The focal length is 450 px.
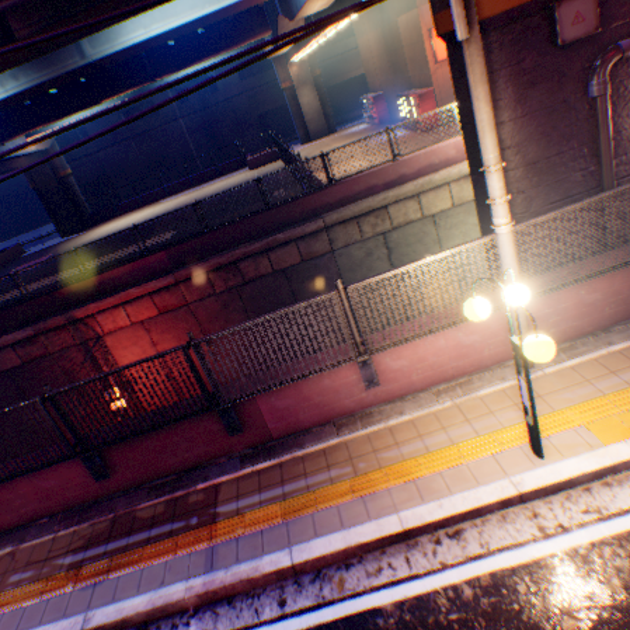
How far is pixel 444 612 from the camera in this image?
4.95 metres

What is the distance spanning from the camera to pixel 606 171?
7.60 meters

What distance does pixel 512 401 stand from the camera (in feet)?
22.2

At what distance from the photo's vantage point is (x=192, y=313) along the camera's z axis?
17579 millimetres

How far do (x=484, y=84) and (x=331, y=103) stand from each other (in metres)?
47.6

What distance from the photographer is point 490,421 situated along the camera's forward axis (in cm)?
657

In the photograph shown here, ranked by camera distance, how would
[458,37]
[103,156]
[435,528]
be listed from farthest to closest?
[103,156] > [435,528] > [458,37]

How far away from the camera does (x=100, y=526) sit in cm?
694

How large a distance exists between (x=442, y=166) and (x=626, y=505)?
13783mm

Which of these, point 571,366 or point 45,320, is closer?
point 571,366

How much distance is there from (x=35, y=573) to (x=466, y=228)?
16.7 meters

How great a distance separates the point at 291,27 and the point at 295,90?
41.8ft

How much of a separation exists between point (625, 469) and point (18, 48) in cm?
730

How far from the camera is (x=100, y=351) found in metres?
17.7

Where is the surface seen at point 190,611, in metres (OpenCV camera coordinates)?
(-1.56, 3.57, 5.63)

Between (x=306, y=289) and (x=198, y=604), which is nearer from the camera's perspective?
(x=198, y=604)

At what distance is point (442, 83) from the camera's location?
75.4ft

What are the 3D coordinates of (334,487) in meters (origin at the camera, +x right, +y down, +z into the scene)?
(0.22, 2.30, 6.35)

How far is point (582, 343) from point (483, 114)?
12.8ft

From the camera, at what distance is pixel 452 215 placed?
17536mm

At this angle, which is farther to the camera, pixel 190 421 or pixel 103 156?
pixel 103 156

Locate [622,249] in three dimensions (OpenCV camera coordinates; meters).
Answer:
(4.20, -0.96, 6.67)

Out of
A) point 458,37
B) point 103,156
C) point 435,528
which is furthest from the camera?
point 103,156
